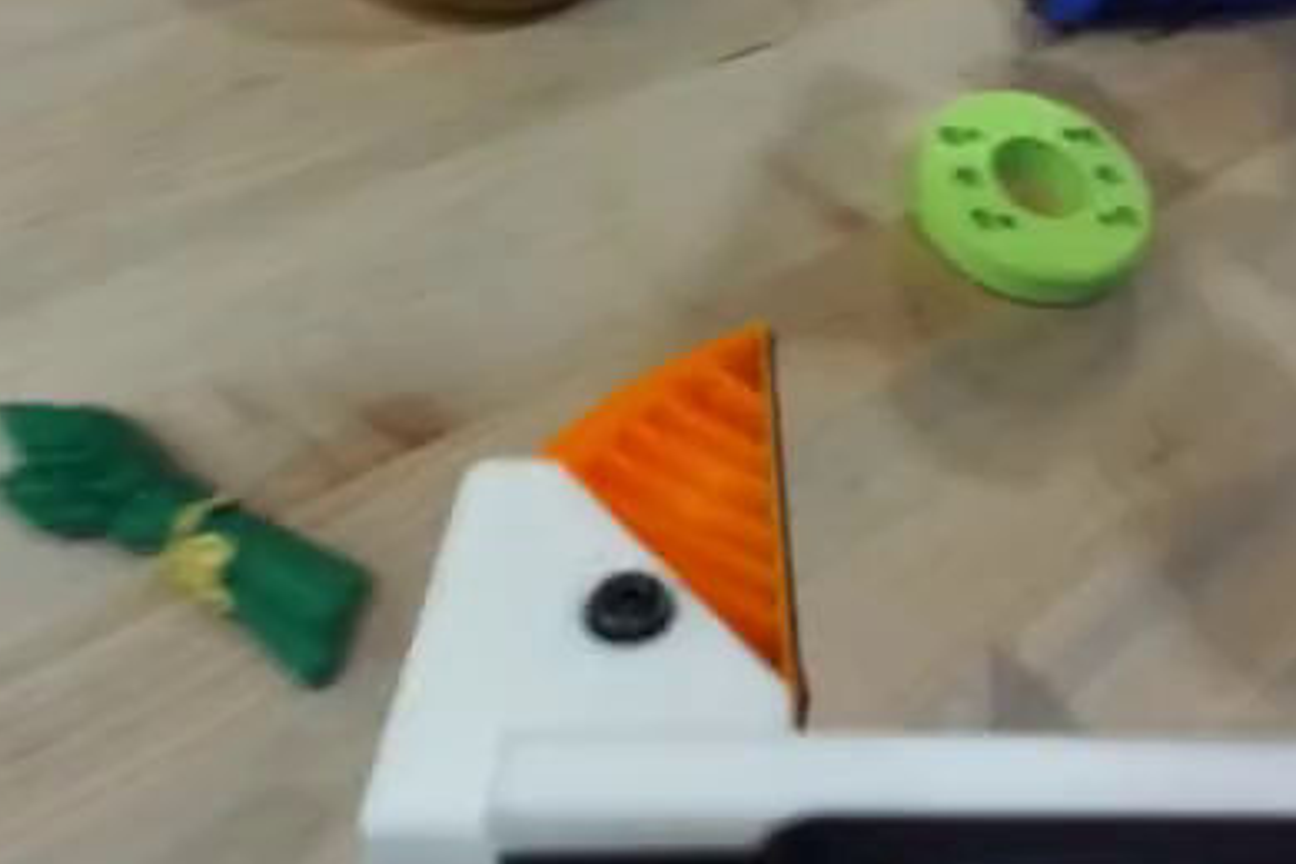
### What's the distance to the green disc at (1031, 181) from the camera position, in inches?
17.9

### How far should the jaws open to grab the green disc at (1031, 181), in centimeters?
8.7

